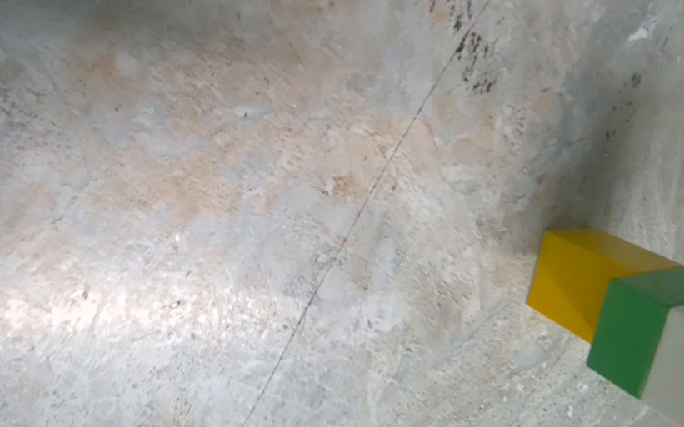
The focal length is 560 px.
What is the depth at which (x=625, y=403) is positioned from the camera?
330 millimetres

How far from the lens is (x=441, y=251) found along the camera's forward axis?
0.216 m

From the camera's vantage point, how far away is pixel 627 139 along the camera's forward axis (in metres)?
0.256

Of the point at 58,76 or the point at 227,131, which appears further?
the point at 227,131

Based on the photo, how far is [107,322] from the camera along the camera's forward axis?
0.496 feet

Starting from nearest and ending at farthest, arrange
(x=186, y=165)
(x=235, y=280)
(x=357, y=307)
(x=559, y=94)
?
(x=186, y=165), (x=235, y=280), (x=357, y=307), (x=559, y=94)

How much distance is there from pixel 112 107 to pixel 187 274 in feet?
0.167

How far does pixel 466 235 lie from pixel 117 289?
0.129 m

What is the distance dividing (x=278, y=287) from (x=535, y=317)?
132mm

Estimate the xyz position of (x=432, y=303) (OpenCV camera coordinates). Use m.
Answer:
(0.032, 0.031, 0.222)

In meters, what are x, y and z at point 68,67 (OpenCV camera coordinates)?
(-0.065, -0.033, 0.124)

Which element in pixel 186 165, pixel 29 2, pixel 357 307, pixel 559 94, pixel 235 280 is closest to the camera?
pixel 29 2

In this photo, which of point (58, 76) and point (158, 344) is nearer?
point (58, 76)

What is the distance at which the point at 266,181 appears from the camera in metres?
0.165

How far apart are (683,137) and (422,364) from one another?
160 mm

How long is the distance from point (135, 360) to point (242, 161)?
0.062 m

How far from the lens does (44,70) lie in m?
0.121

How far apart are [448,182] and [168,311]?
0.346 feet

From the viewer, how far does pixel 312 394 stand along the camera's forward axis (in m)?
0.203

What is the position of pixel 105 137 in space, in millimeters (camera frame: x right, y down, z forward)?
(-60, -18, 134)

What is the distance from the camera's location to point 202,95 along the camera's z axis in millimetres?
145

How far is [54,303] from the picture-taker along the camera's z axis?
14.1cm

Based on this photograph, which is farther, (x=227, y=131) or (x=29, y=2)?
(x=227, y=131)
